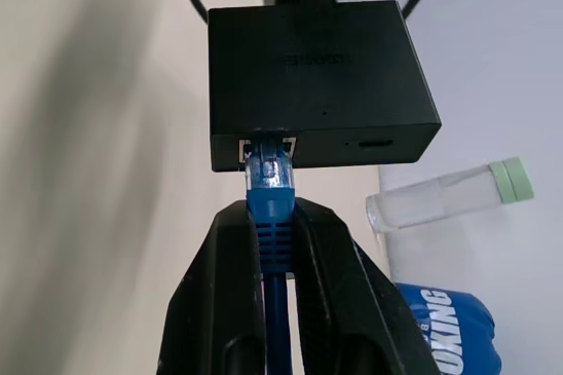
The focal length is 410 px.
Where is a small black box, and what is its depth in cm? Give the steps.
Pixel: (324, 77)
Edge pixels: (210, 90), (424, 79)
Span in pixels = sqrt((424 - 210)**2 + (90 - 79)**2) = 214 px
True span ~ 5.8 cm
Distance = focal length * true span / span in pixels = 410 * 5.8 / 214 = 11.1 cm
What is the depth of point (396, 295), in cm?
7.0
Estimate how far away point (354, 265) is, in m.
0.069
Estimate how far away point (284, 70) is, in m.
0.113
